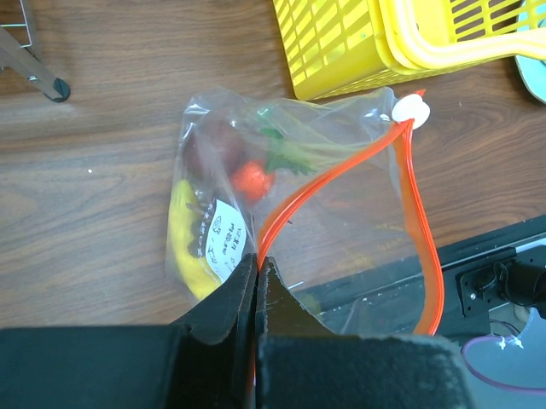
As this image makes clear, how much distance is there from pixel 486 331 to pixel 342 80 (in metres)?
0.48

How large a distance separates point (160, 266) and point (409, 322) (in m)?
0.35

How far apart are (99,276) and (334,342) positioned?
0.39m

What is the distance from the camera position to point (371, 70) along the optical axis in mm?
247

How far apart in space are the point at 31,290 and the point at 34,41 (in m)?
0.25

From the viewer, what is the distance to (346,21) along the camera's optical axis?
24.8 centimetres

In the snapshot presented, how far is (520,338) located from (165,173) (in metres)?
0.61

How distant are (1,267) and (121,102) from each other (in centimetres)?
20.6

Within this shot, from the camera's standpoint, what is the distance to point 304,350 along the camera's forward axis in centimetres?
3.4

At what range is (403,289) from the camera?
18.81 inches

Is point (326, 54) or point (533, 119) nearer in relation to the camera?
point (326, 54)

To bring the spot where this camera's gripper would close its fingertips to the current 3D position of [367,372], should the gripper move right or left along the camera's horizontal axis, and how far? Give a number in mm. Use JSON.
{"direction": "right", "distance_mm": 17}

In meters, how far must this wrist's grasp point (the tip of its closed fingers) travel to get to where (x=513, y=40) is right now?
0.20

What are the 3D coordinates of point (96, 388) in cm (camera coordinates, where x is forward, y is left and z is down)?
(3.1, 1.7, 1.7)

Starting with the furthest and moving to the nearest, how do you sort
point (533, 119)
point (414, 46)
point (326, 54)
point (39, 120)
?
point (533, 119) > point (39, 120) > point (326, 54) > point (414, 46)

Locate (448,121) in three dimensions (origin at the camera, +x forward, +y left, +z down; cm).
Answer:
(48.8, -25.1, -12.7)

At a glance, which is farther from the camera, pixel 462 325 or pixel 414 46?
pixel 462 325

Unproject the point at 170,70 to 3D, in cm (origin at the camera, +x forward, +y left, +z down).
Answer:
(36.7, 12.0, -15.2)

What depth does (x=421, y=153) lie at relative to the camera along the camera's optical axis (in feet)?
1.56

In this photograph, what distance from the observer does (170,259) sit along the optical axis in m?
0.37

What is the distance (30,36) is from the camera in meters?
0.32

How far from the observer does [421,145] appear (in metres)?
0.47

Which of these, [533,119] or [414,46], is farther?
[533,119]

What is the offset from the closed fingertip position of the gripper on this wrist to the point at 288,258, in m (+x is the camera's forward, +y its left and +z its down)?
(0.276, -0.021, 0.041)

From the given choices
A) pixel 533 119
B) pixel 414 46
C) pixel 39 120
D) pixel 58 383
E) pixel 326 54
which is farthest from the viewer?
pixel 533 119

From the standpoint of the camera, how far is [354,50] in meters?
0.25

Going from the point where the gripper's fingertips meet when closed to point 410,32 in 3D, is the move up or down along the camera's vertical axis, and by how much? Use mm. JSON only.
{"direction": "up", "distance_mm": 120}
